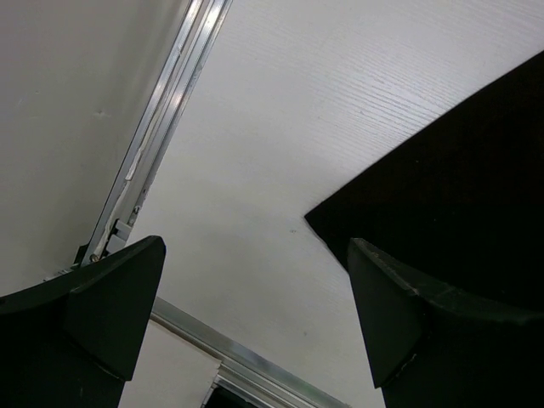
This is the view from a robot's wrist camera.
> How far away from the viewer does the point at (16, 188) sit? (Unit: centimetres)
28.1
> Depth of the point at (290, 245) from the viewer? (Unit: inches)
13.1
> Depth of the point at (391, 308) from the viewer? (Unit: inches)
3.8
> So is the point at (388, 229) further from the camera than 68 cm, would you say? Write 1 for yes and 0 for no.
0
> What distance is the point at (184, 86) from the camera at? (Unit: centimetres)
36.4
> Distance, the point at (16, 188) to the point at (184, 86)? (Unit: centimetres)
18.9
